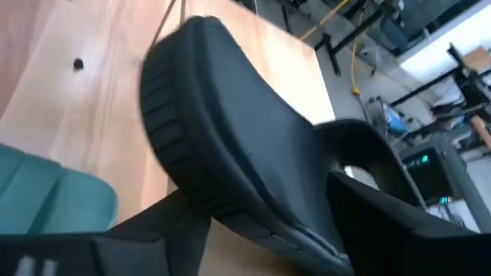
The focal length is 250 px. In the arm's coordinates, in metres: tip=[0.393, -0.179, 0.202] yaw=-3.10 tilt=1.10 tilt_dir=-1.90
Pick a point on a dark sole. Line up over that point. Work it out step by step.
Dark sole: at (229, 169)
Going straight down, the gripper lands at: (139, 255)
Offset right in the image ≈ -0.036 m, after correcting for the viewing angle (in raw pixels, the point is right of the landing spot)
Offset up in the image ≈ -0.016 m, after correcting for the viewing angle (in raw pixels, the point is above the landing spot)
Image right, in the arm's axes = (cos(yaw), sin(yaw)) = (cos(-3.10), sin(-3.10)) = (-0.999, -0.042)
Image up, in the arm's axes = (-sin(yaw), cos(yaw)) = (0.042, -0.999)
Move = offset right × image right + offset up × image up = -0.036 × (-0.999, -0.042) + (-0.016) × (0.042, -0.999) = (0.035, 0.017) m
Goal = tip + move = (0.393, -0.179) + (0.035, 0.017) = (0.428, -0.162) m
Distance to move = √(0.035² + 0.017²) = 0.039 m
Lined up to begin with (within 0.02 m)? 0.039 ≥ 0.02, so no
